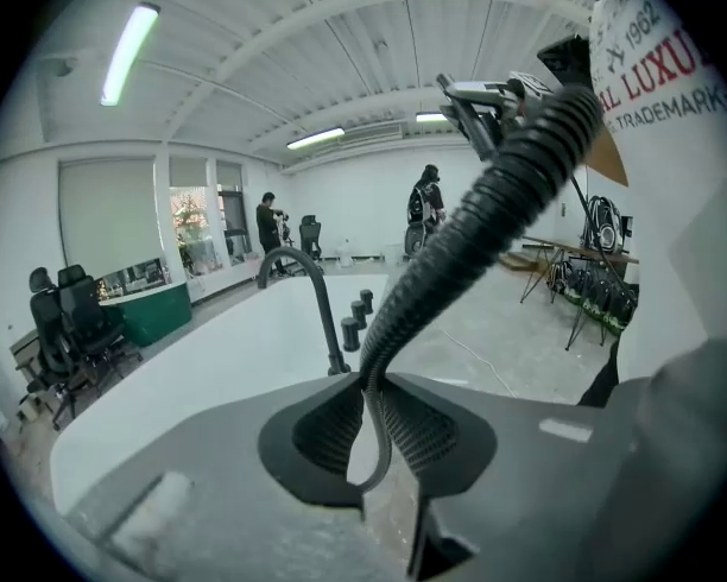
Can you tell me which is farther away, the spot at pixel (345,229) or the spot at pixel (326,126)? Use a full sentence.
Of the spot at pixel (345,229) and the spot at pixel (326,126), the one with the larger depth is the spot at pixel (345,229).
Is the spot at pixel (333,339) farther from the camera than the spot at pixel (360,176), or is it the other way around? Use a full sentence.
Of the spot at pixel (333,339) and the spot at pixel (360,176), the more remote from the camera is the spot at pixel (360,176).
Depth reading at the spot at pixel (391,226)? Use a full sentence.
The spot at pixel (391,226) lies at roughly 3.92 m from the camera.
